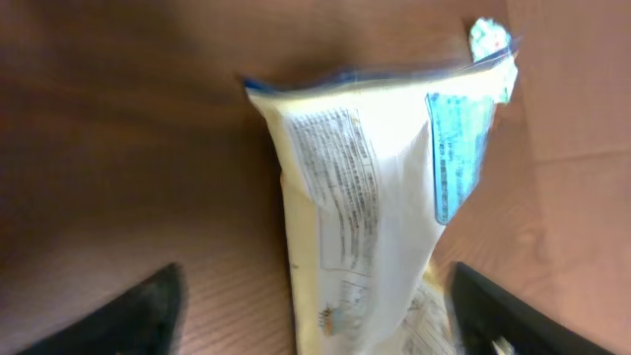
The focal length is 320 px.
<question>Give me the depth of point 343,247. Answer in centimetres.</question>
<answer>The estimated depth of point 343,247 from the camera is 17.1 cm.</answer>
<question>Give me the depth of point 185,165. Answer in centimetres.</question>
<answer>The estimated depth of point 185,165 from the camera is 16.0 cm.</answer>
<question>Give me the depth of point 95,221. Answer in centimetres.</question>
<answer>The estimated depth of point 95,221 from the camera is 13.1 cm.</answer>
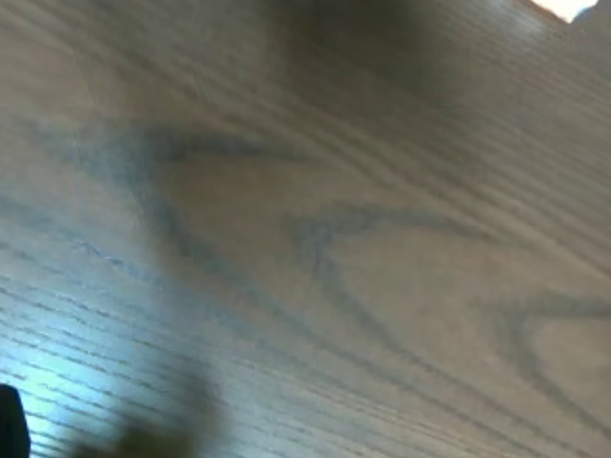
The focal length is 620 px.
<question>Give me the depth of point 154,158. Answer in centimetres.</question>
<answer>The estimated depth of point 154,158 from the camera is 27.1 cm.</answer>
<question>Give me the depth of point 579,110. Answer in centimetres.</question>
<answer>The estimated depth of point 579,110 from the camera is 32.2 cm.</answer>
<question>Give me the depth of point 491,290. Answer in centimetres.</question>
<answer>The estimated depth of point 491,290 from the camera is 30.7 cm.</answer>
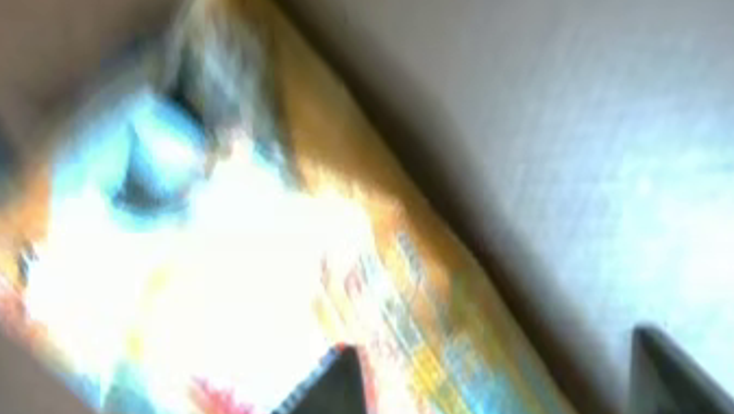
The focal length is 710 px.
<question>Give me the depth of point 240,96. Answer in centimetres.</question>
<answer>The estimated depth of point 240,96 from the camera is 16.5 cm.</answer>
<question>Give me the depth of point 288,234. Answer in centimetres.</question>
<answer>The estimated depth of point 288,234 from the camera is 17.7 cm.</answer>
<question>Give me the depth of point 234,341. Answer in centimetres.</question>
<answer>The estimated depth of point 234,341 from the camera is 19.9 cm.</answer>
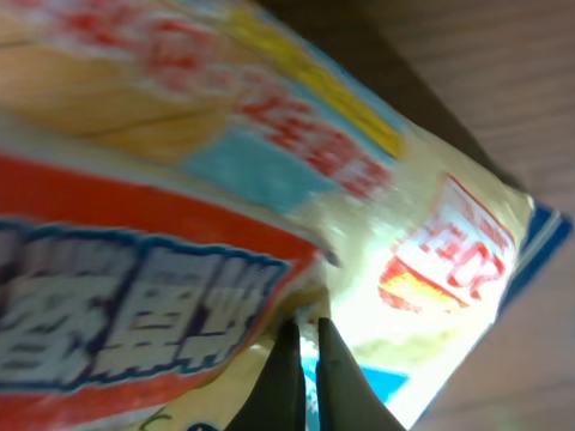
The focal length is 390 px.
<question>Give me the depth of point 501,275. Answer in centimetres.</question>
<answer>The estimated depth of point 501,275 from the camera is 12.2 cm.</answer>
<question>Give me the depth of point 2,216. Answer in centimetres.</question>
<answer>The estimated depth of point 2,216 from the camera is 7.0 cm.</answer>
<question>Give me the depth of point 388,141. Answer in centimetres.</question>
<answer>The estimated depth of point 388,141 from the camera is 9.5 cm.</answer>
